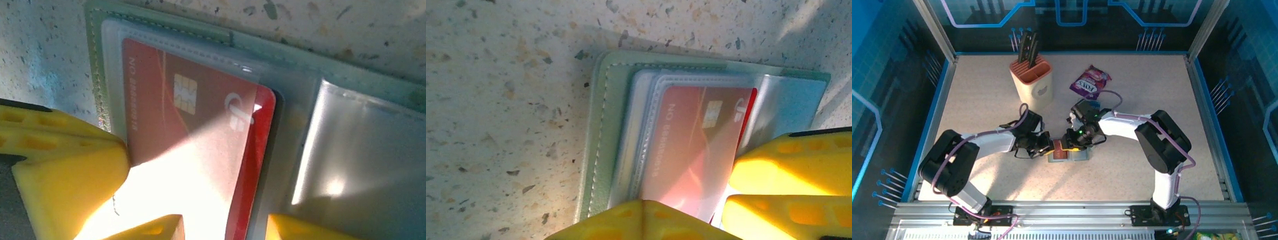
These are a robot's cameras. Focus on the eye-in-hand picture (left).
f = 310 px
Query: Relative to the claw's center line in the wrist camera, how far up or down is the red card located at (181,129)?
Result: up by 2.5 cm
Query: The gripper must shift which way to line up with the red card located at (181,129), left or right?
Result: left
Query: the depth at the red card located at (181,129)?
Result: 9.7 cm
